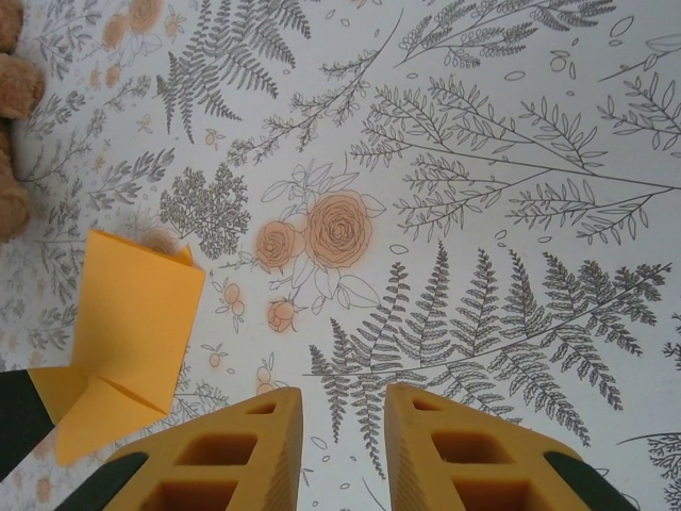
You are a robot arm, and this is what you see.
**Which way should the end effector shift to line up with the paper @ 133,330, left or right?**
left

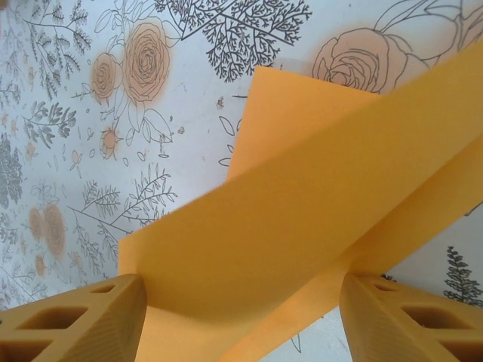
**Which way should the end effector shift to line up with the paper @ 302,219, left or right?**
right

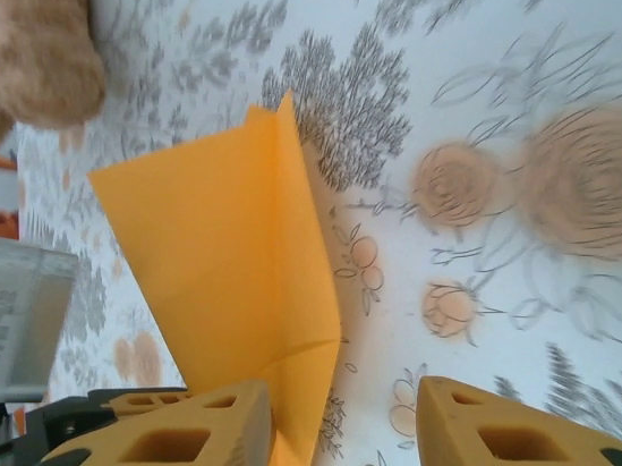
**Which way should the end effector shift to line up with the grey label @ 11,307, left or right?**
left

